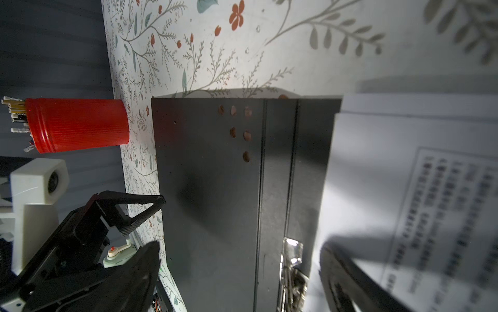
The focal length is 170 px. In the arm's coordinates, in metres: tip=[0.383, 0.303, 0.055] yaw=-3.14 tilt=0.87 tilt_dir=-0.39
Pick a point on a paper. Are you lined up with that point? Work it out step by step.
Paper: pixel (408, 212)
Spot straight below the gripper: (277, 225)
Gap right in the picture ≈ 0.061 m
Gap up in the picture ≈ 0.032 m
Picture right, in the arm's axes = (cos(yaw), sin(yaw)) = (cos(-3.14), sin(-3.14)) = (-1.000, -0.002)
Picture up, in the arm's axes = (-sin(yaw), cos(yaw)) = (0.002, -1.000)
Move = gap right × picture right + gap up × picture up = 0.061 × (-1.000, -0.002) + 0.032 × (0.002, -1.000) = (-0.061, -0.032) m
Goal = tip + move = (0.383, 0.303) + (-0.061, -0.032) = (0.322, 0.271) m
Distance to move = √((-0.061)² + (-0.032)²) = 0.069 m
Lined up (within 0.02 m)? 0.069 ≥ 0.02, so no
